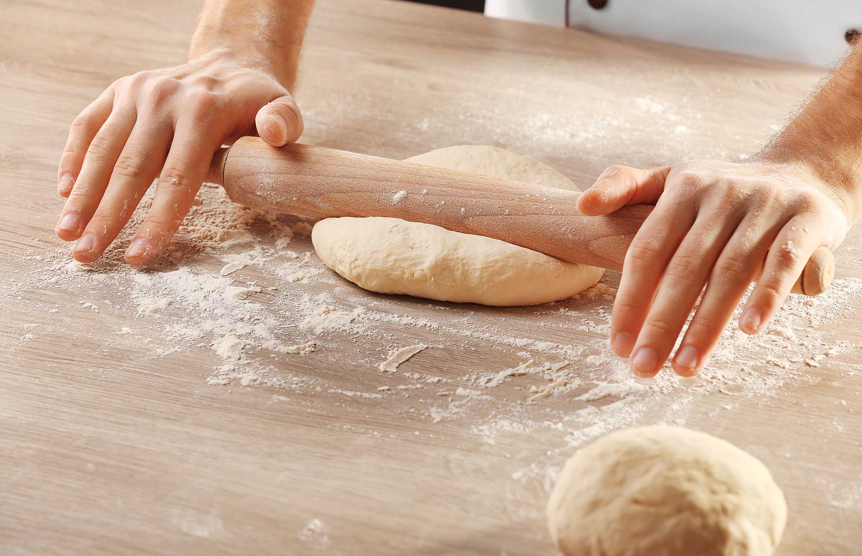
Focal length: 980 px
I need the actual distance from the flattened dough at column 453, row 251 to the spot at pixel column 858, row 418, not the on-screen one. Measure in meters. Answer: Approx. 0.254 metres
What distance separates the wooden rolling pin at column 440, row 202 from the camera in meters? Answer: Approx. 0.632 metres
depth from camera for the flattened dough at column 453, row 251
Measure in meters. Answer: Approx. 0.621 metres
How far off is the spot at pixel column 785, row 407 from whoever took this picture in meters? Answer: Approx. 0.553 metres
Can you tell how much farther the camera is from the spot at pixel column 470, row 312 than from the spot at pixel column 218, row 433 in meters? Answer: Approx. 0.098 metres
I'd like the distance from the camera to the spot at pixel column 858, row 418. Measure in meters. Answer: Approx. 0.547 metres
